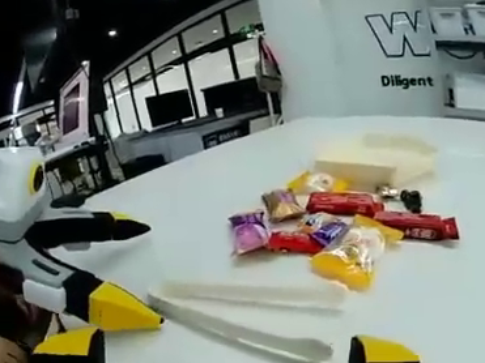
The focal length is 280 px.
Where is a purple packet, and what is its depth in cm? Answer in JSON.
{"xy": [250, 230], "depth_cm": 24.8}
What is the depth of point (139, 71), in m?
4.774
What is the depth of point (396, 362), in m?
0.074
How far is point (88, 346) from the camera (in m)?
0.087
